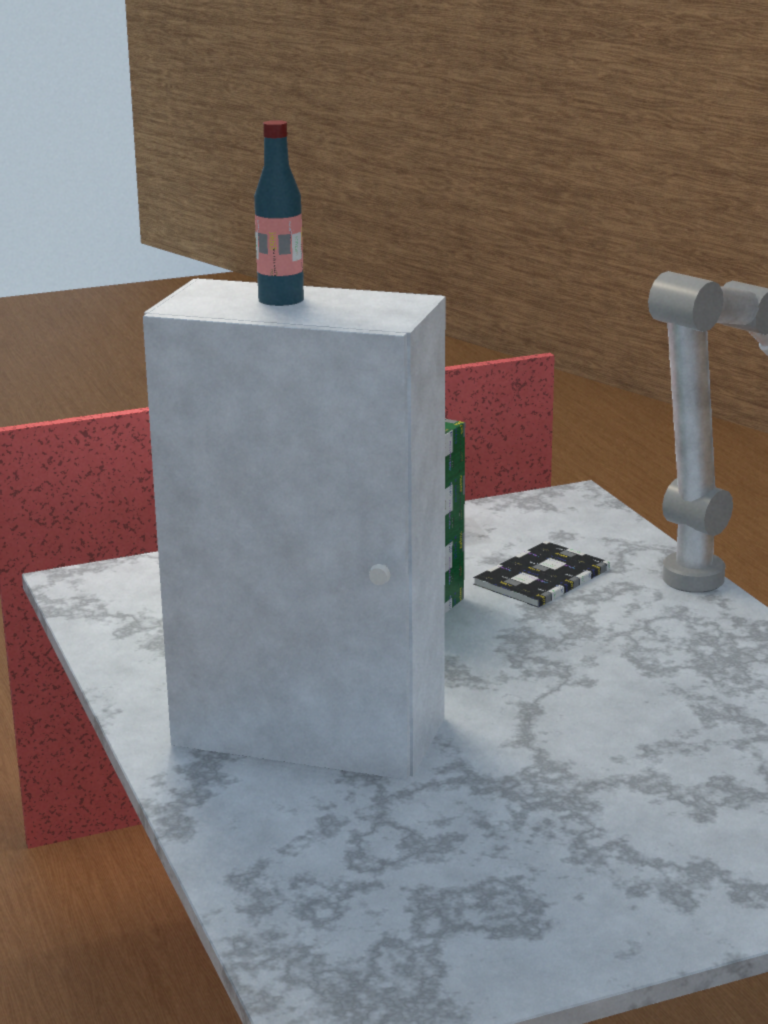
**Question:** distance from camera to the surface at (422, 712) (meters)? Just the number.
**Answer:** 2.46

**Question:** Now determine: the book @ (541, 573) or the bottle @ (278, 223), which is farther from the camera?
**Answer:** book

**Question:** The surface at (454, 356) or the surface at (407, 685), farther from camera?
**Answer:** surface at (454, 356)

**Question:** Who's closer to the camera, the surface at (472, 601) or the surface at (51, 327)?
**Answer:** surface at (472, 601)

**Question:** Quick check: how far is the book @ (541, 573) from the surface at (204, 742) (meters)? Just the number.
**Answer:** 0.76

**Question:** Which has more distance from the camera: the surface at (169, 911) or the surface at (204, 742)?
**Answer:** surface at (169, 911)

